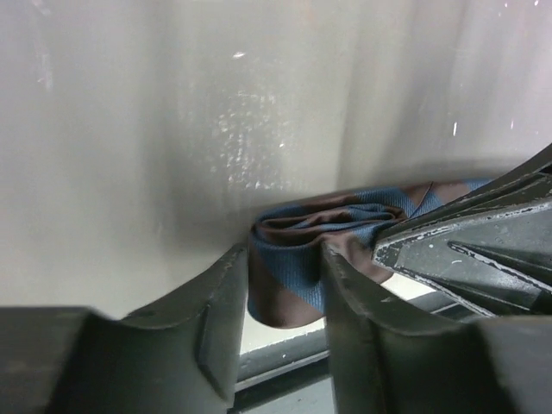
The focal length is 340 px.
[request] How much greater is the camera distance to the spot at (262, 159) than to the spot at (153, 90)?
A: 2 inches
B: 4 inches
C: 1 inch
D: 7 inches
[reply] C
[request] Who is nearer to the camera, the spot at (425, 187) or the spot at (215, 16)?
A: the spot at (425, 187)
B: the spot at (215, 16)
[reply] B
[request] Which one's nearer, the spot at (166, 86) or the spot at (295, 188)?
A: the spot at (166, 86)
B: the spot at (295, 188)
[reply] A
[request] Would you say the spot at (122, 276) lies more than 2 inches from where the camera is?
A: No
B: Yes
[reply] B
